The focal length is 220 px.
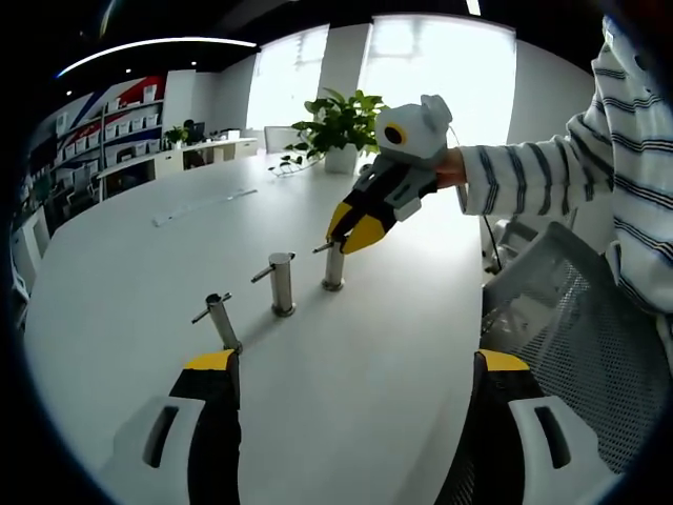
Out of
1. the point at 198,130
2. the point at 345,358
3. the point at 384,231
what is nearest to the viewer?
the point at 345,358

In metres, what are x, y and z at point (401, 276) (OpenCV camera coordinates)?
(0.073, 0.030, 0.306)

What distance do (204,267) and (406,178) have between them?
28.5cm

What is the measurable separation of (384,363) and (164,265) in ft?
1.060

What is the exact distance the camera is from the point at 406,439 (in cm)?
12.2

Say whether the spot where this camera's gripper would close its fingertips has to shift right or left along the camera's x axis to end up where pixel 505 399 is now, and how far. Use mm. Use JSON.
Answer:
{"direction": "right", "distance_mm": 55}

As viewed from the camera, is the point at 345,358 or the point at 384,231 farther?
the point at 384,231

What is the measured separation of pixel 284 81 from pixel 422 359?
13.301ft

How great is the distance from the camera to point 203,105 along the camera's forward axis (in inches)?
135.52

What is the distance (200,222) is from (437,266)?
45.1cm

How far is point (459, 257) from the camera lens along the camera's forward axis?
15.07 inches

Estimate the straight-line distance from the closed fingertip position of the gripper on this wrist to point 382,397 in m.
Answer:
0.075

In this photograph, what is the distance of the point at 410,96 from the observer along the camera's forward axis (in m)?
1.930

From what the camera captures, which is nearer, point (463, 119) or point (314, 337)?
point (314, 337)

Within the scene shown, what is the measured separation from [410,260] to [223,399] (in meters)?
0.324

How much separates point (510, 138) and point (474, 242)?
6.741 ft

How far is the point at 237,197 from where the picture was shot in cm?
49.7

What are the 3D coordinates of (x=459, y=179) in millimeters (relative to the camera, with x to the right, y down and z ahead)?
(142, -98, 250)

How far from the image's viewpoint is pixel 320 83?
2.313 metres

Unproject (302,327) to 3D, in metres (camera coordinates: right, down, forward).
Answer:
(-0.048, 0.073, 0.208)

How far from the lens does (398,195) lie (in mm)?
229

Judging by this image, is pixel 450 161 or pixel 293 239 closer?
pixel 450 161

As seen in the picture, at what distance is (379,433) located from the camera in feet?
0.412

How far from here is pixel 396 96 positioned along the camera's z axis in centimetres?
201.0

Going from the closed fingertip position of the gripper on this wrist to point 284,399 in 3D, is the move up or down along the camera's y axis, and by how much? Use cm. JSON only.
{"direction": "down", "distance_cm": 5.6}

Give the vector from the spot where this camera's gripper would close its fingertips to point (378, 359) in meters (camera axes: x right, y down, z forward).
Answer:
(0.023, 0.039, 0.073)

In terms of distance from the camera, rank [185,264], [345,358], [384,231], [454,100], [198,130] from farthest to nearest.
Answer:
[198,130]
[454,100]
[185,264]
[384,231]
[345,358]
